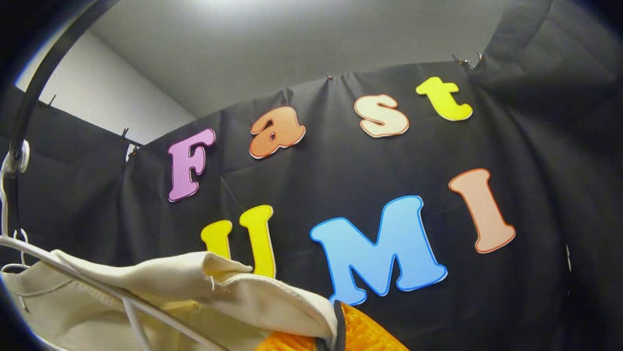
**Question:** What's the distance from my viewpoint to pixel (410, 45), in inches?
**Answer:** approx. 70.7 in

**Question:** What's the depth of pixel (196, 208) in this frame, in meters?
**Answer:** approx. 0.793 m

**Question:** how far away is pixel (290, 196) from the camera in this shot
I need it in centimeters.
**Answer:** approx. 74.4 cm

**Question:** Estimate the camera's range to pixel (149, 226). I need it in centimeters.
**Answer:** approx. 78.3 cm

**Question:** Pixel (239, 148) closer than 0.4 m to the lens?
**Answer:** no

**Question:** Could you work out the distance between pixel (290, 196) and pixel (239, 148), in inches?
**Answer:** approx. 13.3 in

